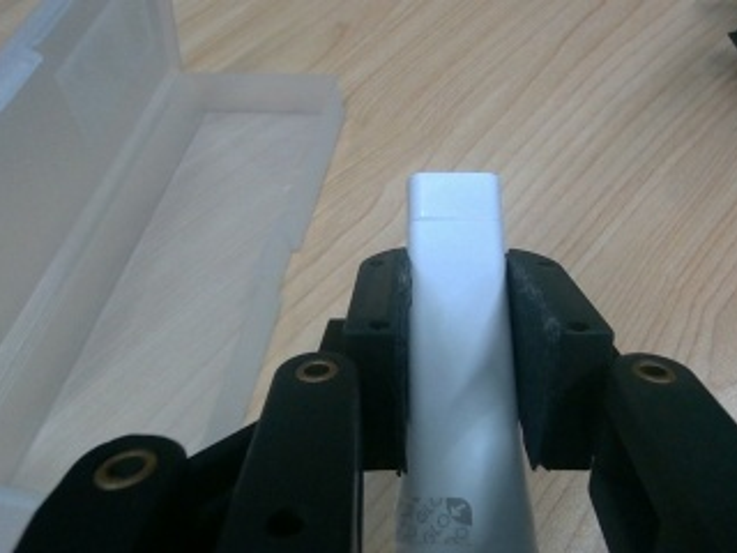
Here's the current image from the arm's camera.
Of the two, the white tube seen at column 452, row 300 and the point at column 79, row 376, which one is farther back? Answer in a sentence.
Answer:
The point at column 79, row 376, it's more distant.
What's the distance from my viewpoint to the point at column 383, row 160? Tell me briefly.
Answer:
Maybe 20.5 cm.
Is the separation between the point at column 26, row 406 and the camera under 26 cm?
Answer:
yes
